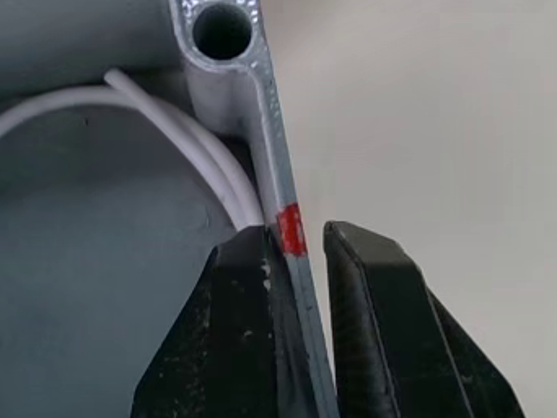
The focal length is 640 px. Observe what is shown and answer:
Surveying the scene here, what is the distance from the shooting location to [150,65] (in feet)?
0.376

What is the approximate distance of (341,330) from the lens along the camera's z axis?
87mm

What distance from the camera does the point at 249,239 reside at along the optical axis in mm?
94

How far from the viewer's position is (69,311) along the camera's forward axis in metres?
0.114

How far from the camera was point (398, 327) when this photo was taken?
72 mm

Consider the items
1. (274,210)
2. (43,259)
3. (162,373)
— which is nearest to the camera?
(162,373)

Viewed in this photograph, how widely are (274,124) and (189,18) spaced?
0.71 inches

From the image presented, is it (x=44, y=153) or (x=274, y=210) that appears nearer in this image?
(x=274, y=210)

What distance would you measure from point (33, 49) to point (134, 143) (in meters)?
0.025

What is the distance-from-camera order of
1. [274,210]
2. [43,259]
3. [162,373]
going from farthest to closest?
1. [43,259]
2. [274,210]
3. [162,373]

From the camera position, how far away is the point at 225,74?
0.084m

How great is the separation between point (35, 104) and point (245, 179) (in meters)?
0.042

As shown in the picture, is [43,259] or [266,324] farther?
[43,259]

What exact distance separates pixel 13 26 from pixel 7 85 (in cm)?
2.4

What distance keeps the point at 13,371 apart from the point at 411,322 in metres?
0.077

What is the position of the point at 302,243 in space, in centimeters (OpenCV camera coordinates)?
(0.3, 0.4, 8.5)

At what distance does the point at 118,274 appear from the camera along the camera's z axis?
115 mm

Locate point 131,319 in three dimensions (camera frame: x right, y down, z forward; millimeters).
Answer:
(-27, 20, 114)

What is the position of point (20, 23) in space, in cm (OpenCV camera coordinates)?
(-3.8, -2.7, 9.1)

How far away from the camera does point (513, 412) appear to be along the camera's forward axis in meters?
0.066

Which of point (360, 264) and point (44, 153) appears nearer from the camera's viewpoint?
point (360, 264)

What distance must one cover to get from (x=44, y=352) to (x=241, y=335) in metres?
0.059

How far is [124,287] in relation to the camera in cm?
11.5
